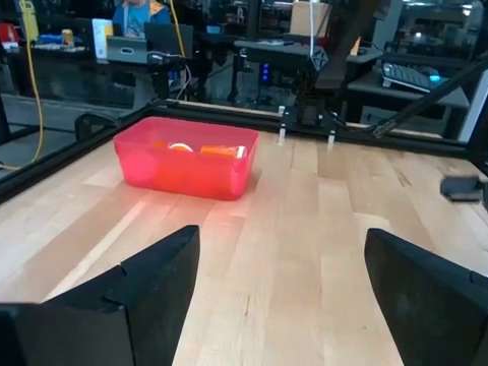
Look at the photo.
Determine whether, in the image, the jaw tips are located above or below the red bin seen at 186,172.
below
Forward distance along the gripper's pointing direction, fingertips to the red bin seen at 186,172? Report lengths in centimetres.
31.1
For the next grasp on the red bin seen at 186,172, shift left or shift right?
left
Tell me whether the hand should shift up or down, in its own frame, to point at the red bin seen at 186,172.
down
